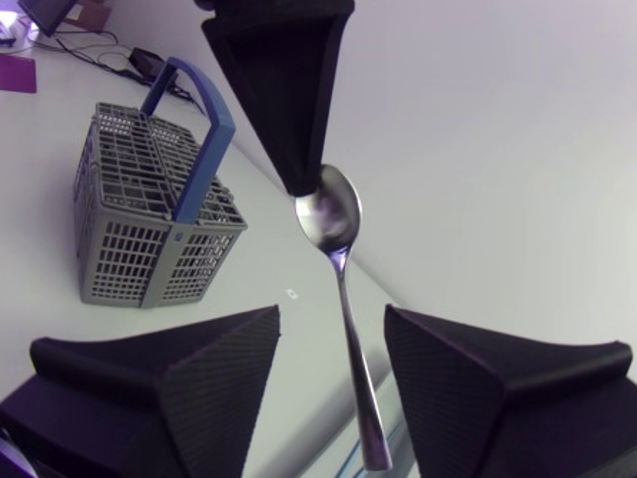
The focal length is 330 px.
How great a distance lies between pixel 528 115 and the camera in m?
0.520

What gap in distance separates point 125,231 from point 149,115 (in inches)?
8.35

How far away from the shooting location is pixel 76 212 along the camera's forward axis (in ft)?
0.994

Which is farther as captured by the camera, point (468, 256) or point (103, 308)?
point (468, 256)

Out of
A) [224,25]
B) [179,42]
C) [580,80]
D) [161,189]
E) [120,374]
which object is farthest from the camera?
[179,42]

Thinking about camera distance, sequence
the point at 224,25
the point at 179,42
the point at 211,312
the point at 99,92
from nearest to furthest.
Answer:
the point at 224,25, the point at 211,312, the point at 99,92, the point at 179,42

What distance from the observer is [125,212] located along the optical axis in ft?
0.715

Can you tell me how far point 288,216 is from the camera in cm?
70.6

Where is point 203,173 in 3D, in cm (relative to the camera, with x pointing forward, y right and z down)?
(23.8, -8.9, -5.0)

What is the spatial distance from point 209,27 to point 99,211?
179 mm

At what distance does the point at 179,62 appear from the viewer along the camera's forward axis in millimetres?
300

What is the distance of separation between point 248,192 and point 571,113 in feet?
2.316

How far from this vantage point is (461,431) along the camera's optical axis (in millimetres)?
54

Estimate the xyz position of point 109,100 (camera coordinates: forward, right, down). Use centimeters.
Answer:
(60.7, -50.3, -32.1)

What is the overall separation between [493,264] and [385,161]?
0.316 meters

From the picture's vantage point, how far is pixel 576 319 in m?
0.504

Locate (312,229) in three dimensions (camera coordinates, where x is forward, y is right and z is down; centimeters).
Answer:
(14.5, -0.3, -0.4)

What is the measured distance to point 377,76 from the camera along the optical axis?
0.665 m

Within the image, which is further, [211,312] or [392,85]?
[392,85]

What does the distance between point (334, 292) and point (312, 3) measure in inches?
19.96

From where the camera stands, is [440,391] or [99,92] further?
[99,92]

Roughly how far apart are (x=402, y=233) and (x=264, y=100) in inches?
23.62

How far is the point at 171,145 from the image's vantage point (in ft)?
1.121
